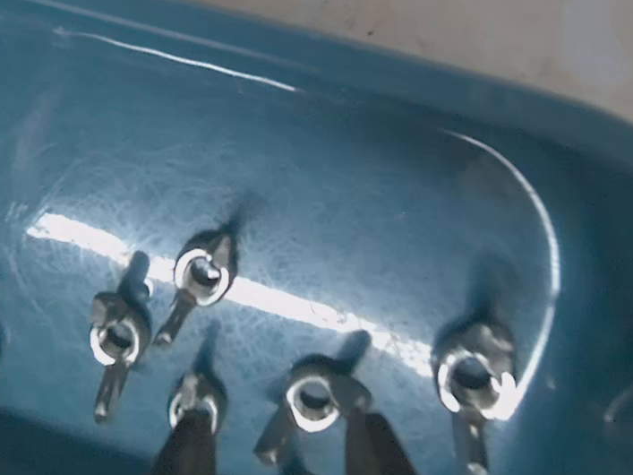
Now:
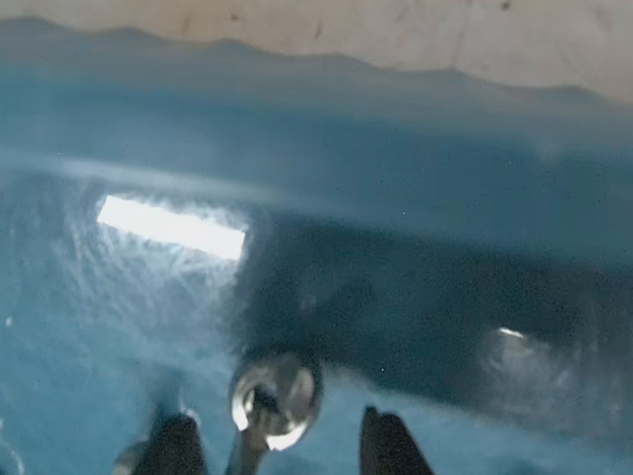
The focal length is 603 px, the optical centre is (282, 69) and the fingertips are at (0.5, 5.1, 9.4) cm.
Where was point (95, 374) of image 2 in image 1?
[80, 251]
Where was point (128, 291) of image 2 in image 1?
[114, 192]
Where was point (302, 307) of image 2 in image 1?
[231, 202]
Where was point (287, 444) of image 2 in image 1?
[210, 302]
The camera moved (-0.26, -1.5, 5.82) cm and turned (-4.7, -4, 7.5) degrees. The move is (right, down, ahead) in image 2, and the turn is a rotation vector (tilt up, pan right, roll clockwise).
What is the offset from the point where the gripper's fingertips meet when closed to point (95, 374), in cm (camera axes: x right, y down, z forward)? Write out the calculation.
Same point in image 1: (80, 251)
Lens distortion: small
With the camera's turn undone = (80, 251) rotated by (4.7, 4, -7.5) degrees = (151, 216)
Parallax in y = 216 - 374 = -158 px
Pixels from centre = 216 - 69 = 147 px
Depth = (focal length * move down - pixels from centre * move ahead) / parallax = (603 * (-1.5) - 147 * 5.82) / (-158) = (-904.5 - 855.54) / (-158) = -1760.04 / (-158) = 11.1 cm
Right of the camera ≈ -3.5 cm
Down from the camera ≈ 5.2 cm
Offset = (right, down, depth) - fingertips = (-3.5, 5.2, 11.1) - (0.5, 5.1, 9.4) = (-4.0, 0.1, 1.7) cm
Between the fingers? maybe
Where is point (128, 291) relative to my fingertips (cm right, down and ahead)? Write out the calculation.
Same point in image 1: (114, 192)
Lens distortion: small
With the camera's turn undone = (114, 192) rotated by (4.7, 4, -7.5) degrees = (174, 157)
Parallax in y = 157 - 291 = -134 px
Pixels from centre = 157 - 69 = 88 px
Depth = (focal length * move down - pixels from centre * move ahead) / parallax = (603 * (-1.5) - 88 * 5.82) / (-134) = (-904.5 - 512.16) / (-134) = -1416.66 / (-134) = 10.6 cm
Right of the camera ≈ -2.7 cm
Down from the camera ≈ 3.6 cm
Offset = (right, down, depth) - fingertips = (-2.7, 3.6, 10.6) - (0.5, 5.1, 9.4) = (-3.2, -1.5, 1.2) cm
Between the fingers? no
